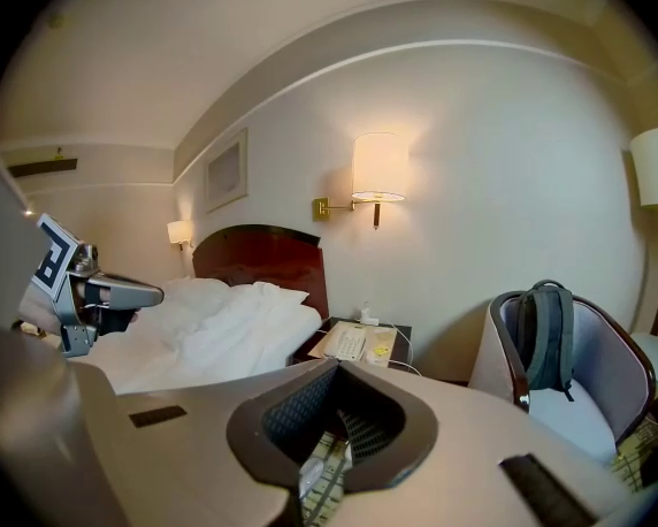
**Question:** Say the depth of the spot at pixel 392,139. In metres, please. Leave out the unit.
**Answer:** 0.599

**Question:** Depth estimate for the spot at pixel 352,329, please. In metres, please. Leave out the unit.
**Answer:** 0.824

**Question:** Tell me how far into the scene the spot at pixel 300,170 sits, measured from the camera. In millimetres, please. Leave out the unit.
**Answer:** 1049

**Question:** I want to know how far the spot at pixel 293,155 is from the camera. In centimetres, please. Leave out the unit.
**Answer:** 105.1

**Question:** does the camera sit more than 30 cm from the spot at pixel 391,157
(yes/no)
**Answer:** yes

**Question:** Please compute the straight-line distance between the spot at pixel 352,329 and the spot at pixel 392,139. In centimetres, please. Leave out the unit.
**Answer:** 87.8

